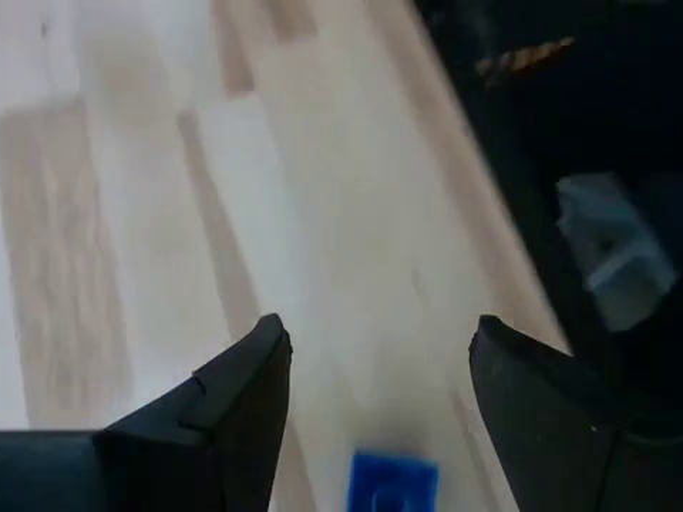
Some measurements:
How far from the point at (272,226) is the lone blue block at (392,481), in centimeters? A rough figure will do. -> Taking depth into account, the lone blue block at (392,481) and the point at (272,226) are 12 cm apart.
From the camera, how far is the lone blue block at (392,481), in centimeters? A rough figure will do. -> The estimated depth of the lone blue block at (392,481) from the camera is 18 cm.
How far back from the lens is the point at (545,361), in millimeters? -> The z-distance from the camera to the point at (545,361) is 79 mm.
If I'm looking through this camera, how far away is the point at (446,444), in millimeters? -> The point at (446,444) lies at roughly 195 mm from the camera.
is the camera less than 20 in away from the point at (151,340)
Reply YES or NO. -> YES
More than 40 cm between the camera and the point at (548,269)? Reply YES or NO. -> NO
